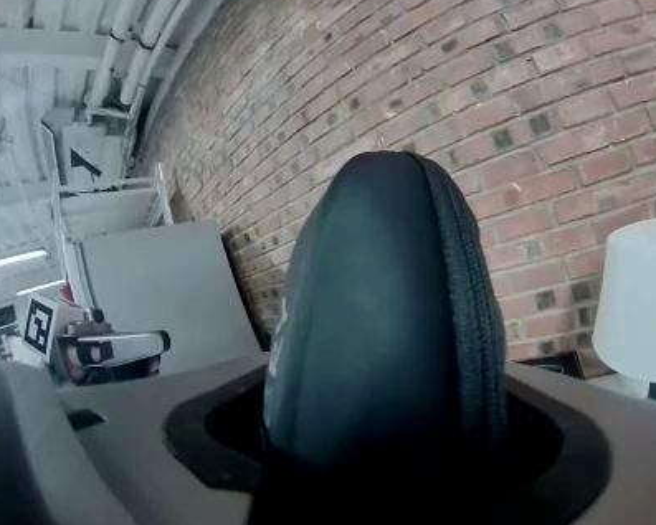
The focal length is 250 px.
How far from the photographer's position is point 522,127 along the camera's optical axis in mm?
344

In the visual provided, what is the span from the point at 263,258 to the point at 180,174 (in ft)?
2.82

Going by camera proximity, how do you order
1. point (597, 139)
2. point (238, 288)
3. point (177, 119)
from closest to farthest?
point (597, 139) → point (238, 288) → point (177, 119)

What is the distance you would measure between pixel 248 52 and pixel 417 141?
812 millimetres

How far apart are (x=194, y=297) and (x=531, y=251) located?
1024mm

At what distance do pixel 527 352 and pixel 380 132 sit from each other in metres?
0.64

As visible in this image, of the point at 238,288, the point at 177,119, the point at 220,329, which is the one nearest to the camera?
the point at 220,329

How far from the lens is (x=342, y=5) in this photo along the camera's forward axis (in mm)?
503

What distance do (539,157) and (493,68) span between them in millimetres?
214

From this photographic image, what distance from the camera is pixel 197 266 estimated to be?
0.92 meters

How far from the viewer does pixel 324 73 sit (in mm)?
599

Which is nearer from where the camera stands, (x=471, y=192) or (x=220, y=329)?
(x=471, y=192)

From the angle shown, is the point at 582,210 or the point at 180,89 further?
the point at 180,89

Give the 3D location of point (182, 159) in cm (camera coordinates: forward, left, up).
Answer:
(129.5, 84.2, 55.0)

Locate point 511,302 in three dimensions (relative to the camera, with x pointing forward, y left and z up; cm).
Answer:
(45.1, -39.4, -10.0)

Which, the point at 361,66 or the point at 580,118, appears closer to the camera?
the point at 580,118

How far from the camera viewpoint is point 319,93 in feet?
2.06

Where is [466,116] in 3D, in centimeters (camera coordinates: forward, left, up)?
(40.8, -27.8, 30.4)

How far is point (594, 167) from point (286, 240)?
86.3 cm

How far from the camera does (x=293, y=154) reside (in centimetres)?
74.5

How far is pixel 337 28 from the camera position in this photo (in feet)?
1.75

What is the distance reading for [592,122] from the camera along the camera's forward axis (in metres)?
0.25

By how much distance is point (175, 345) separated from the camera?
2.625ft
